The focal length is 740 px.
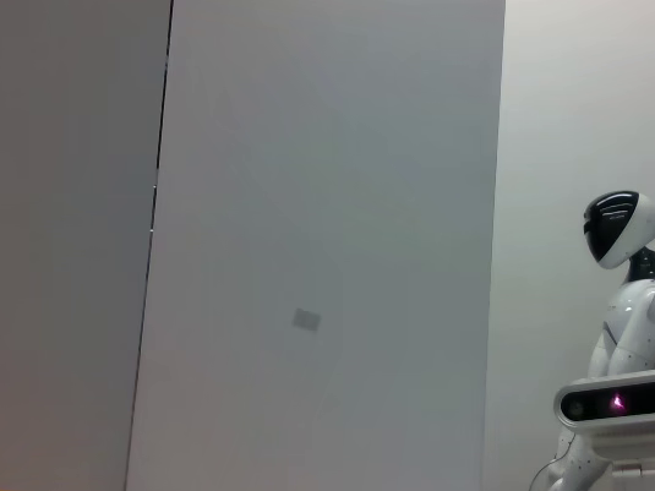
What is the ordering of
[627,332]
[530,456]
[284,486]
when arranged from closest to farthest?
[284,486], [627,332], [530,456]

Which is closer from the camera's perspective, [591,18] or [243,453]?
[243,453]

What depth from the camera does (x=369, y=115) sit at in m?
0.885

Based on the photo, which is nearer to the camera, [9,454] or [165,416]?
[9,454]

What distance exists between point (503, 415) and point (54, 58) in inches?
94.30

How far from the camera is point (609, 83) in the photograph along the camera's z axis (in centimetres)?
282.5

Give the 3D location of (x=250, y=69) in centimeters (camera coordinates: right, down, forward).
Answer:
(-9.4, -21.5, 91.6)

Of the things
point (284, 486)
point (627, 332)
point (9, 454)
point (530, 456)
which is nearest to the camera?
point (9, 454)

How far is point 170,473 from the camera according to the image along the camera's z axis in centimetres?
87.9

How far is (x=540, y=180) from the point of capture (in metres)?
2.834

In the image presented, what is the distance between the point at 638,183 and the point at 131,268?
7.738 ft

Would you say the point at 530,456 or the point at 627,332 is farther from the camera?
the point at 530,456

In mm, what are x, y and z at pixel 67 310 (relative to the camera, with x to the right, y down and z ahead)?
(-258, 65, 750)

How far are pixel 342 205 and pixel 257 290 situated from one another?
5.63 inches

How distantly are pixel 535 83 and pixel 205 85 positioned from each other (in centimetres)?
220.9

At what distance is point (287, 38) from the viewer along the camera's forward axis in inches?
35.93

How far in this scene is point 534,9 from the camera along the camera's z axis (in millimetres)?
2907

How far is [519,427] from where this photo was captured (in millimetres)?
2757

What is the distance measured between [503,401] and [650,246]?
0.774m

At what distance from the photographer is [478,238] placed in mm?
848

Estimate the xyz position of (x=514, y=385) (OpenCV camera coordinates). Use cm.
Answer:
(69.7, 52.1, 277.7)

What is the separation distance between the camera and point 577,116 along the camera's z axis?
2.833 metres

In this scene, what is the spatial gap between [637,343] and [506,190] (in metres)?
0.982
